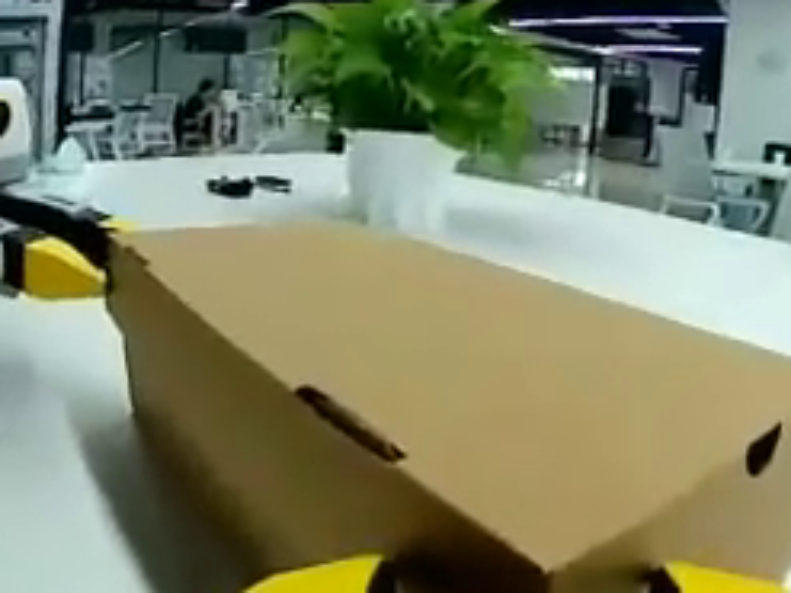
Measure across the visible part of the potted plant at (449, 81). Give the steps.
Physical size ≈ 27.0 cm
Opposite edges: (337, 127), (537, 47)
Size in pixels = √((537 - 337)² + (127 - 47)²) = 215 px
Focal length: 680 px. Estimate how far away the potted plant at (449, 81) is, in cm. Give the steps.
Distance from the camera = focal length × physical size / size in pixels = 680 × 27.0 / 215 = 85.4 cm
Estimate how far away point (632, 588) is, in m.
0.113
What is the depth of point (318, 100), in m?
0.839
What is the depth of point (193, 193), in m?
1.087
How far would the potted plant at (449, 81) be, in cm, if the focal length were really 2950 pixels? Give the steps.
Distance from the camera = focal length × physical size / size in pixels = 2950 × 27.0 / 215 = 370.5 cm
